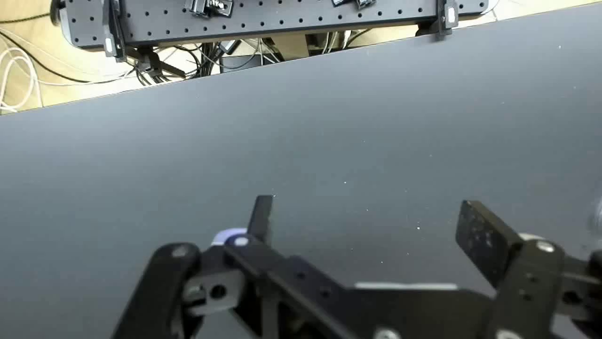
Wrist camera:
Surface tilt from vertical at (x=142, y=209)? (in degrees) 90
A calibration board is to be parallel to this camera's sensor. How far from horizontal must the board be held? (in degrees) 9
